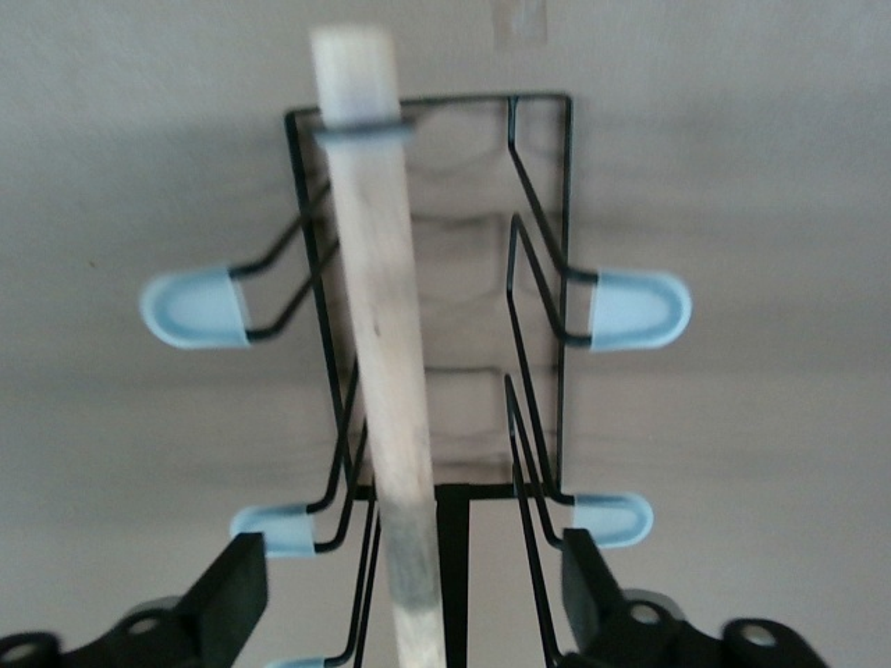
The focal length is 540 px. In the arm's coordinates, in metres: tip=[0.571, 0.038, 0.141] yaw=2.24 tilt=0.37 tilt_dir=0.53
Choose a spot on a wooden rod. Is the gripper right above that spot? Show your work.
Wooden rod: pixel (380, 348)
Where the gripper would land: (416, 543)
Error right in the image ≈ -0.001 m
Error up in the image ≈ 0.077 m
Image right, in the arm's axes = (cos(yaw), sin(yaw)) = (cos(2.24), sin(2.24)) = (-0.620, 0.784)
Image up, in the arm's axes = (-sin(yaw), cos(yaw)) = (-0.784, -0.620)
Move = error right × image right + error up × image up = -0.001 × (-0.620, 0.784) + 0.077 × (-0.784, -0.620) = (-0.060, -0.049) m
Goal = tip + move = (0.571, 0.038) + (-0.060, -0.049) = (0.511, -0.011) m
Length of the move = √((-0.060)² + (-0.049)²) = 0.077 m
Lined up (within 0.02 m)? 0.077 ≥ 0.02, so no
